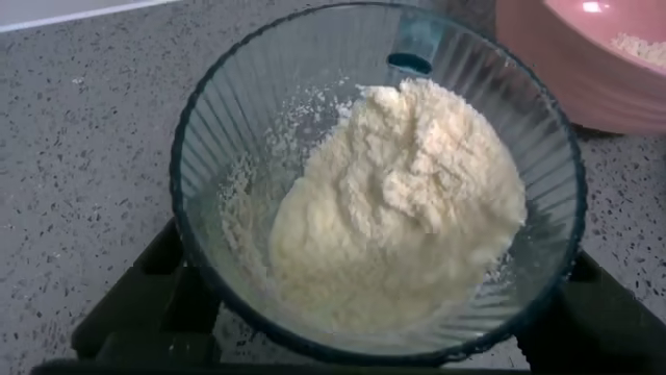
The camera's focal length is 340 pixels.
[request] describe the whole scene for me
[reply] A clear ribbed glass bowl holding a pale, floury mixture sits on a speckled grey surface. Part of a pink bowl with some pale contents shows at the upper right. Dark gripper parts are visible along the bottom of the frame.
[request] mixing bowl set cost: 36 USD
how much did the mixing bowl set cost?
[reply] The mixing bowl set cost 36 USD.
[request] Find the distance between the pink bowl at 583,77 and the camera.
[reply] 5.7 inches.
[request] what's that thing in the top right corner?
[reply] It's a pink bowl, only partly in view.
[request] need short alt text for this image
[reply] Overhead view of a glass bowl of pale powdery mixture on a speckled grey surface, with dark gripper parts at the lower edges.
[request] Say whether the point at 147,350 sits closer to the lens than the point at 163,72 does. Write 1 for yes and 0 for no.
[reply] 1
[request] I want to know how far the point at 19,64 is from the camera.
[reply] 8.7 inches.
